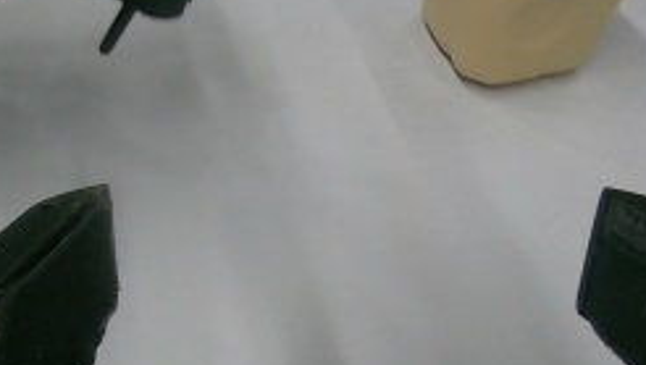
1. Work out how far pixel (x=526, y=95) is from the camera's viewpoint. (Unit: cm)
It's roughly 33.0 centimeters from the lens.
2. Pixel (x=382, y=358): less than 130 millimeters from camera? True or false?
false
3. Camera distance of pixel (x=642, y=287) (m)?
That's 0.083 meters.
